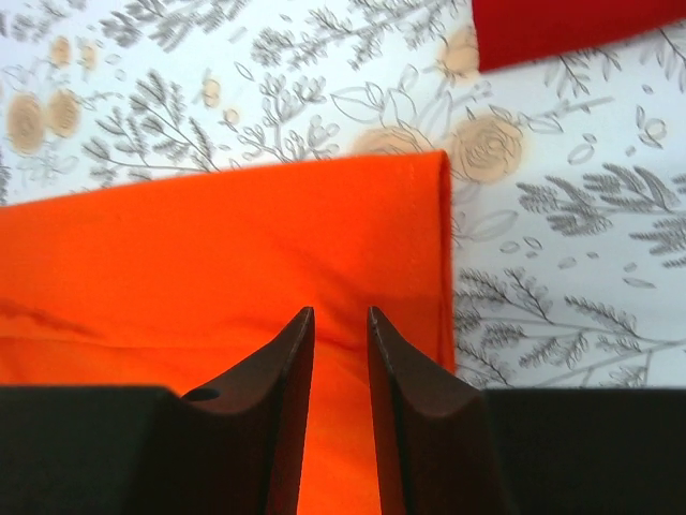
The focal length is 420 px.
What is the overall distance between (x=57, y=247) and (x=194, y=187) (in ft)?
0.401

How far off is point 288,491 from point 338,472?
128 mm

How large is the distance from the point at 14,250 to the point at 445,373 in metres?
0.324

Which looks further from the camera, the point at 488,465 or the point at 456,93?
the point at 456,93

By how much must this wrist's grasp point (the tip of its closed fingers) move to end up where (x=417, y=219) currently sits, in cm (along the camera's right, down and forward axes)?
(3.2, -3.7, 2.6)

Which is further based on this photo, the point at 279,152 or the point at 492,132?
the point at 279,152

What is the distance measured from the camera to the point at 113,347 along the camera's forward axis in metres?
0.258

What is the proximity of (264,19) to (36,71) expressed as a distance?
0.178m

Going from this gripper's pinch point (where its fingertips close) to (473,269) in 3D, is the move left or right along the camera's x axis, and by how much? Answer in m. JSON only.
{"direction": "right", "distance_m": 0.054}

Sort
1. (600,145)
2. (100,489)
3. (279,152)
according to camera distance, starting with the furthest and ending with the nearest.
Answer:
1. (279,152)
2. (600,145)
3. (100,489)

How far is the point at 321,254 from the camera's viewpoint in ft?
0.639

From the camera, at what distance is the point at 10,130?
0.290 m

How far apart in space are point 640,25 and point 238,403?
0.163m

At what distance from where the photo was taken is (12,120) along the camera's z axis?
0.946 feet

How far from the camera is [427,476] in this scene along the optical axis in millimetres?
57

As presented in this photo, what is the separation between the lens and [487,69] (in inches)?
6.27

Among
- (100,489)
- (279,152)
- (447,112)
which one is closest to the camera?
(100,489)

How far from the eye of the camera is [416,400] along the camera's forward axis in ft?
0.230

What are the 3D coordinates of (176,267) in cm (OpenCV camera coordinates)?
(-9.2, 0.3, 23.2)

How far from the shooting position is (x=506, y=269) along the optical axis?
0.167 metres

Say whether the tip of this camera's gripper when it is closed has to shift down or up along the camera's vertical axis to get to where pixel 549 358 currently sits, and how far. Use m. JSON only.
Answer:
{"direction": "down", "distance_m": 0.019}

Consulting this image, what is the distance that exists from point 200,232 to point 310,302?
7.4 cm

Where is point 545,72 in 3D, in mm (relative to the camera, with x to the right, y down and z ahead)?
(75, -71, 155)

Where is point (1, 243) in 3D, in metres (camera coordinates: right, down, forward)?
(-0.242, -0.014, 0.295)

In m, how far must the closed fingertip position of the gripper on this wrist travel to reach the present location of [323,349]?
0.056

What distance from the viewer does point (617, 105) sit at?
147mm
